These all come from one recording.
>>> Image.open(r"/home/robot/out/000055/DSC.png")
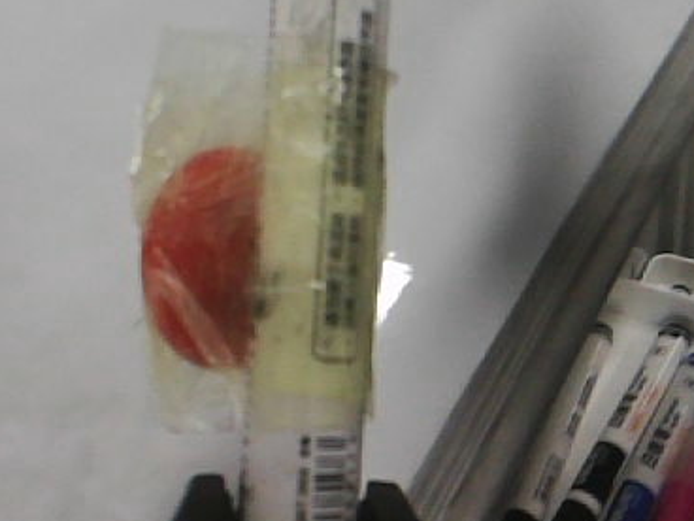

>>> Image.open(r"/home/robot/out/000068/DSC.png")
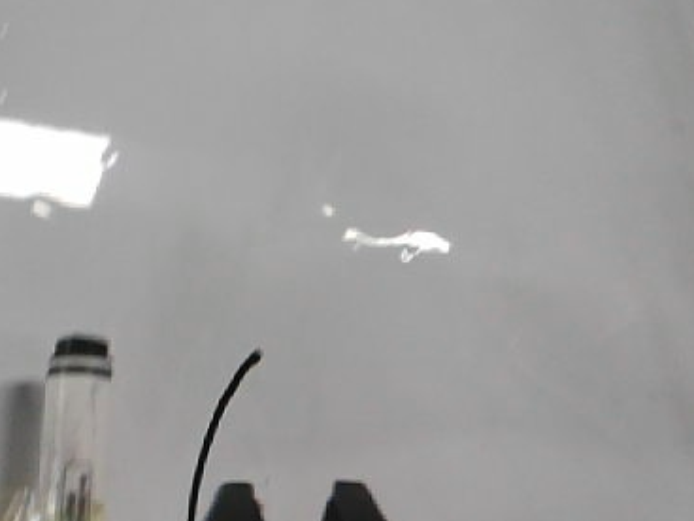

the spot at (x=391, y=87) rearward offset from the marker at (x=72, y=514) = 5.6 inches
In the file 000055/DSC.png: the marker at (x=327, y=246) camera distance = 4.0 inches
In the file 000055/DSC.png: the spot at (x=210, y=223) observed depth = 4.2 inches
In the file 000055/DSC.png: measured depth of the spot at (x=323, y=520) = 4.0 inches
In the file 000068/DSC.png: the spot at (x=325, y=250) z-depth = 12.7 inches
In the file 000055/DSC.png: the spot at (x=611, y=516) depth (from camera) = 15.4 inches
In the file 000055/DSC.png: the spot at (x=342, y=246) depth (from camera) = 4.1 inches
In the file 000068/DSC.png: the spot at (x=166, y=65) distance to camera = 11.4 inches
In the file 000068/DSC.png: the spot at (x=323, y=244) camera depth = 12.7 inches
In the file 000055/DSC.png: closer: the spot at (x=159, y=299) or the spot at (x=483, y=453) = The spot at (x=159, y=299)
